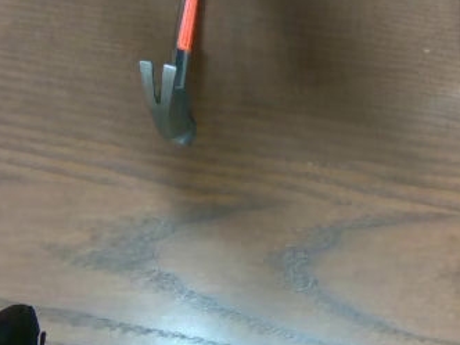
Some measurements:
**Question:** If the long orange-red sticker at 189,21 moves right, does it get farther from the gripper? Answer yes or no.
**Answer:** No.

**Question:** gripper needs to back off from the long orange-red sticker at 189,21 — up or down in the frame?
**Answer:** down

